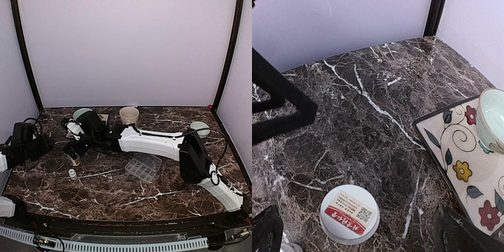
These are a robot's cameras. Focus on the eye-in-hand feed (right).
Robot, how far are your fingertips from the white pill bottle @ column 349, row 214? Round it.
approx 2 cm
